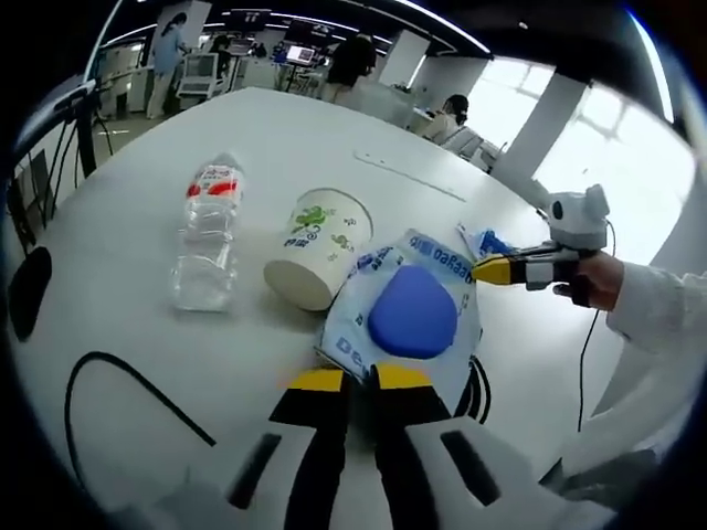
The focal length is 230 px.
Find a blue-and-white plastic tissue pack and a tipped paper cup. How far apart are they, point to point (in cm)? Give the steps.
Blue-and-white plastic tissue pack: pixel (350, 319), depth ≈ 14.6 cm
Tipped paper cup: pixel (315, 248), depth ≈ 14.7 cm
Gap across the image ≈ 5.0 cm
Depth gap = 14.7 − 14.6 = 0.1 cm
Distance = √(gap across the image² + depth gap²) = √(5.0² + 0.1²) = 5.0 cm
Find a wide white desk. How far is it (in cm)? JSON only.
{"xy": [331, 133], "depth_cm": 49.6}
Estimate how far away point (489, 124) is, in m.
2.827
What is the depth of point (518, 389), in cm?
19.3
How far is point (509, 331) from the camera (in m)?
0.254
